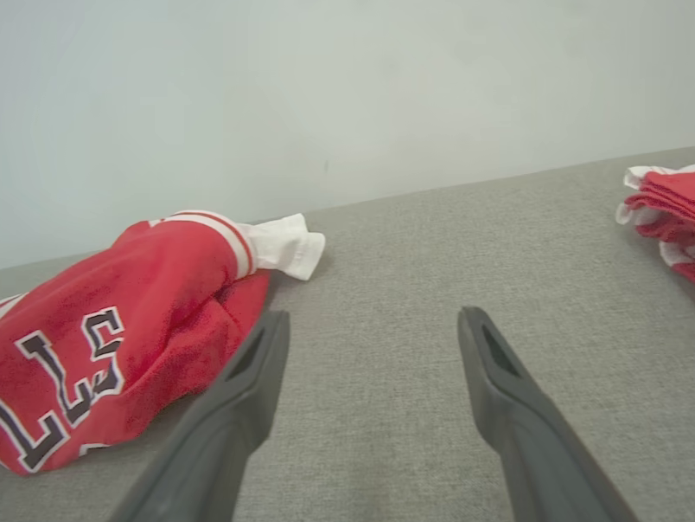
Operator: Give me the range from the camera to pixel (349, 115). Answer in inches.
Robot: Pixel (349, 115) sits about 22.1 inches away.
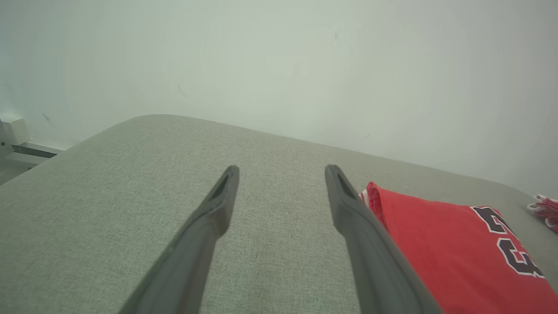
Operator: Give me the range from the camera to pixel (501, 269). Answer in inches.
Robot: Pixel (501, 269) sits about 8.3 inches away.
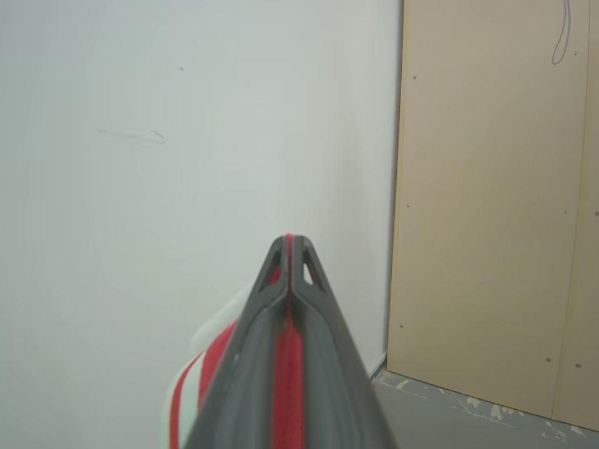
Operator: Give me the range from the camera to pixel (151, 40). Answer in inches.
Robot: Pixel (151, 40) sits about 15.4 inches away.
